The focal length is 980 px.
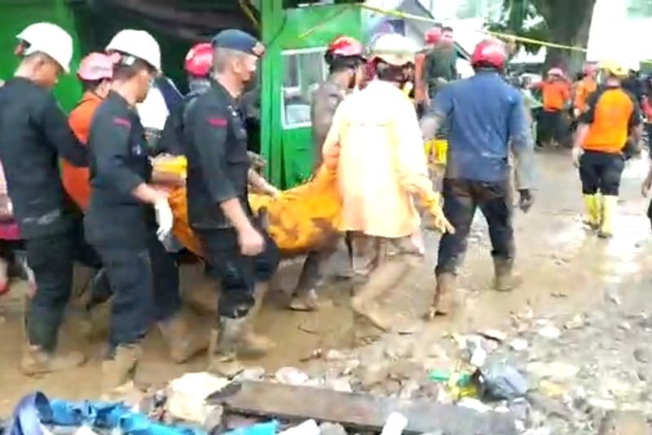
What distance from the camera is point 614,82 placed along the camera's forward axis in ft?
30.4

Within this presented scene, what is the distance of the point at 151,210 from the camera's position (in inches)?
226

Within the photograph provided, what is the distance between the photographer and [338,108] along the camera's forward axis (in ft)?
20.7

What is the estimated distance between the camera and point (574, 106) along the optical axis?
1738cm

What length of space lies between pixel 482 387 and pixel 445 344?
1069 millimetres

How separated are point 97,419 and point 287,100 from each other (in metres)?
5.02

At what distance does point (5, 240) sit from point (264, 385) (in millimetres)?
3153

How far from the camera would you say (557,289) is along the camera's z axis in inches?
305

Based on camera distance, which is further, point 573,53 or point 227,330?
point 573,53

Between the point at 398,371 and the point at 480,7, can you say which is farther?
the point at 480,7

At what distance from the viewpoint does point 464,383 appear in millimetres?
5504

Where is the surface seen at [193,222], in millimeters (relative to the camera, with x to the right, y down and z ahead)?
(-768, 28, 5680)

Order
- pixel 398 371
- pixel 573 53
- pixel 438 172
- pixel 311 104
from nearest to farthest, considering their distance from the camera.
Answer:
pixel 398 371 → pixel 311 104 → pixel 438 172 → pixel 573 53

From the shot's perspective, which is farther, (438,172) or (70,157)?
(438,172)

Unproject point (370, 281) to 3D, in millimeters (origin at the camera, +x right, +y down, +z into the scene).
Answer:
(287, 411, 6336)

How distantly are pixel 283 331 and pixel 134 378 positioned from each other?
49.9 inches

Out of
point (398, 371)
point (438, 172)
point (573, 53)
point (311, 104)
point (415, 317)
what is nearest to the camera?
point (398, 371)

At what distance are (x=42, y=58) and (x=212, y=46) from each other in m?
0.97

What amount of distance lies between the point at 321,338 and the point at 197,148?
1.80 metres

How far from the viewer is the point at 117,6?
8906mm

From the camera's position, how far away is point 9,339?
6535mm

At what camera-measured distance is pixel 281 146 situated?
28.8 ft

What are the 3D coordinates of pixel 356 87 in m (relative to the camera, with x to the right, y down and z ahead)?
(0.23, -0.99, 7.49)
